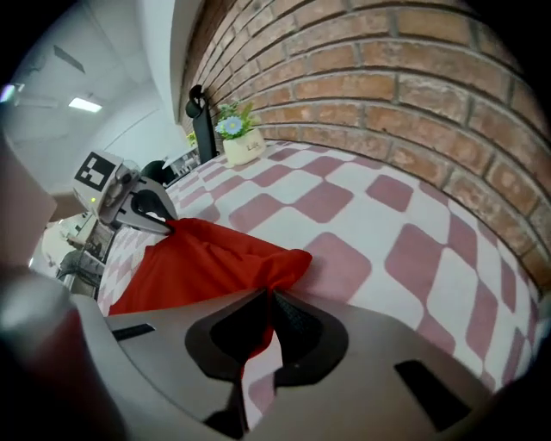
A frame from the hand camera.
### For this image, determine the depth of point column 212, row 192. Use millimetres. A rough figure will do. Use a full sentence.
The image puts point column 212, row 192 at a depth of 293 mm.

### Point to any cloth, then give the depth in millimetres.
column 207, row 257, 150 mm

